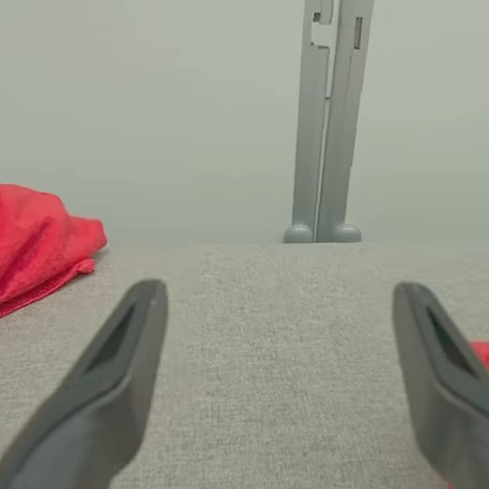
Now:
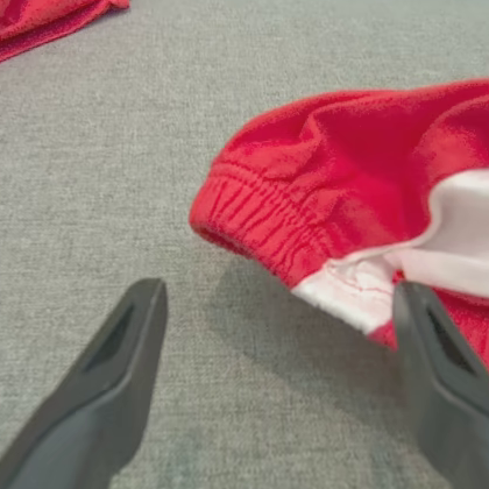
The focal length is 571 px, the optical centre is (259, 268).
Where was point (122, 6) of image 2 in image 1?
[88, 271]
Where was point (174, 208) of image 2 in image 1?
hidden
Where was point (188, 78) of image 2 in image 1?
hidden
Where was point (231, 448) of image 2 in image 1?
out of view
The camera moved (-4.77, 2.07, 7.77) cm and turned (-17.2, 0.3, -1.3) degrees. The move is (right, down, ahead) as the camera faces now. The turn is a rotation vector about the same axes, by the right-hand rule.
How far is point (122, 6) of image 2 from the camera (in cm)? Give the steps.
Same point in image 1: (88, 271)
Lens distortion: small
Corrected for the turn = (88, 271) rotated by (17.2, -0.3, 1.3) degrees = (79, 90)
Parallax in y = 90 - 6 = 84 px
Pixels from centre = 90 - 268 = -178 px
Depth = (focal length * move down - pixels from centre * move ahead) / parallax = (571 * 2.07 - (-178) * 7.77) / 84 = (1181.97 - (-1383.06)) / 84 = 2565.03 / 84 = 30.5 cm
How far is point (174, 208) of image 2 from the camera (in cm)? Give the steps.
Same point in image 1: hidden, so can't triangulate
Depth ≈ 19.0 cm
